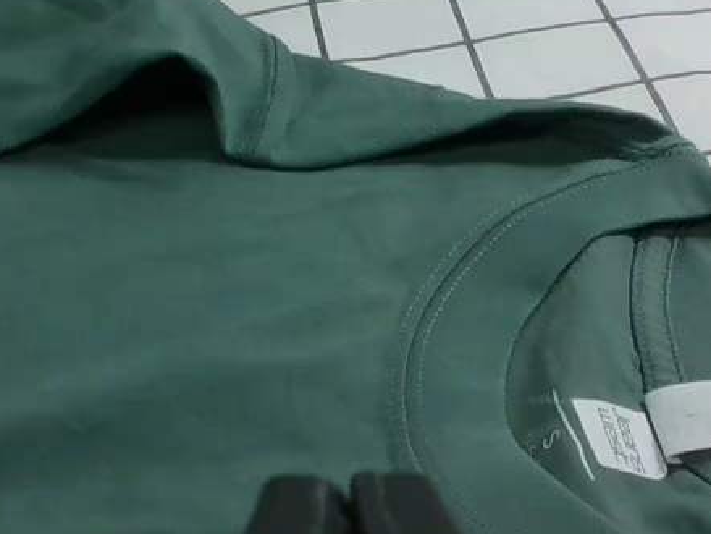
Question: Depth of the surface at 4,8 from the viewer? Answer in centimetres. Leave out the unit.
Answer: 48.0

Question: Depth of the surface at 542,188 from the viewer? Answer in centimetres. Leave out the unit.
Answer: 41.4

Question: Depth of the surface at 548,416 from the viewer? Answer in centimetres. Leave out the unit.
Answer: 34.1

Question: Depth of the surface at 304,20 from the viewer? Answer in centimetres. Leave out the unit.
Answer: 50.8

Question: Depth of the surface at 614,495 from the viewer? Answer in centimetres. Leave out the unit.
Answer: 32.0

